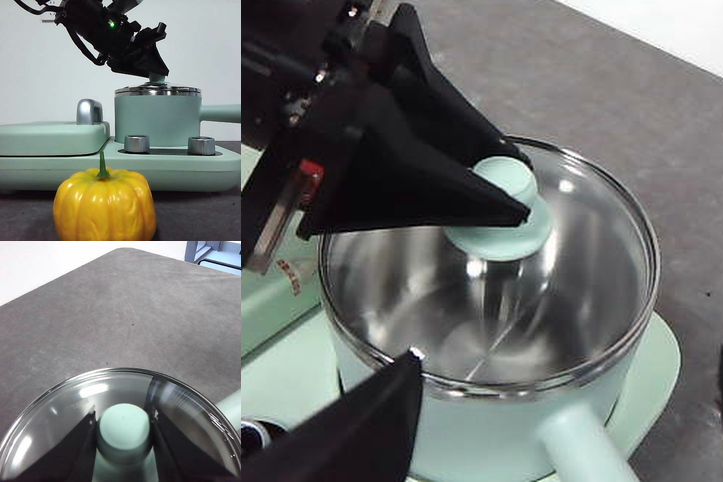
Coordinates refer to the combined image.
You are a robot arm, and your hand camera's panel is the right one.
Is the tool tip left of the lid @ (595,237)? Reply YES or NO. YES.
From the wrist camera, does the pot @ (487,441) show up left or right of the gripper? left
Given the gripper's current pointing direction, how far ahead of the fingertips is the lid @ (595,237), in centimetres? 20.5
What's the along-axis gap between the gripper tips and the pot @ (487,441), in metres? 0.121
